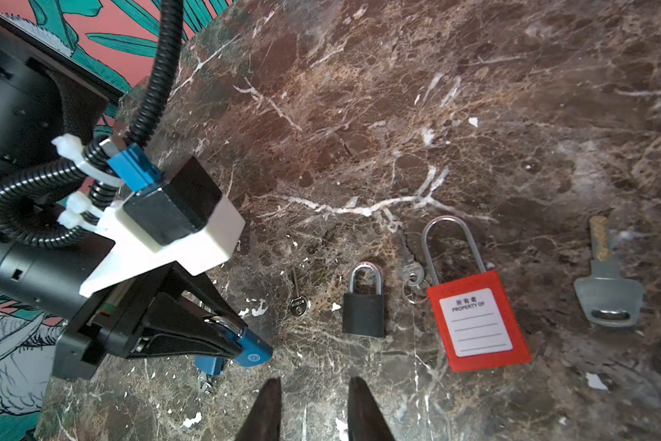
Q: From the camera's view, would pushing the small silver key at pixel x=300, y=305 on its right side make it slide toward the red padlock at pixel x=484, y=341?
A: No
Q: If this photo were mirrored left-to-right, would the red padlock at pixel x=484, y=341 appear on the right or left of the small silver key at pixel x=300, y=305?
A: Left
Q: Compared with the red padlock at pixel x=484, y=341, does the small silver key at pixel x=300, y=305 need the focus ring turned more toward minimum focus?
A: No
